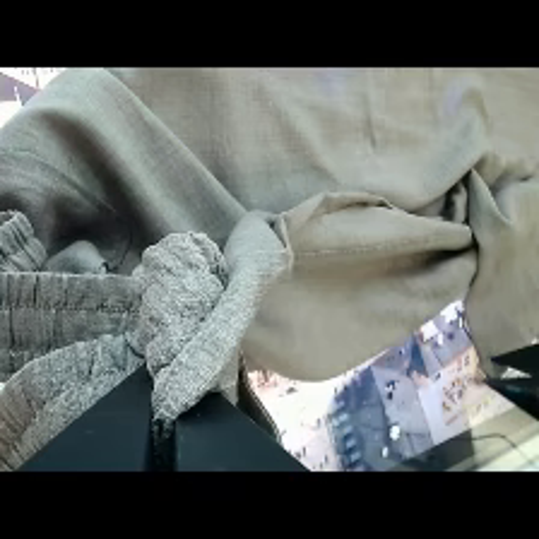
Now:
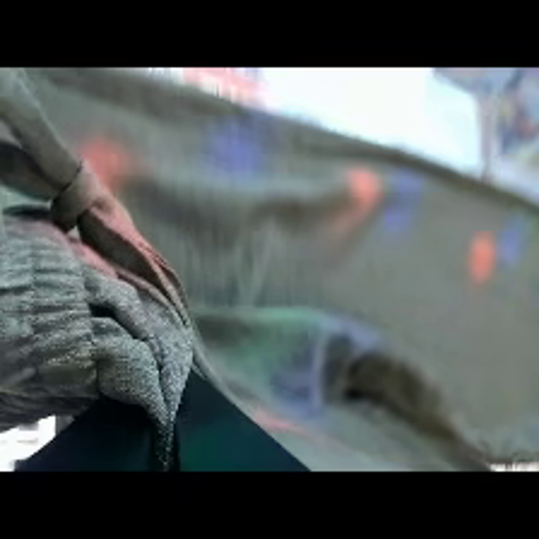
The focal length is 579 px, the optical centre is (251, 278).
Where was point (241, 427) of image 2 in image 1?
on the gripper
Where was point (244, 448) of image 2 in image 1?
on the gripper
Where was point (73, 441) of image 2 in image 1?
on the gripper
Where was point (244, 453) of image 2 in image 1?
on the gripper
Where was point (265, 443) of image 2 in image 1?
on the gripper
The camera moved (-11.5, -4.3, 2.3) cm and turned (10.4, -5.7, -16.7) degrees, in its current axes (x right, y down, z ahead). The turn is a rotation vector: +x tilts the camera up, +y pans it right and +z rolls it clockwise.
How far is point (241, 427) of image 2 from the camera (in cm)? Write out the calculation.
Match in image 1: it moves with the camera, so can't triangulate
Depth by eye ≈ 11.8 cm
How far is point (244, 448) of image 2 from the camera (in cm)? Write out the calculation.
Match in image 1: it moves with the camera, so can't triangulate
Depth by eye ≈ 10.8 cm
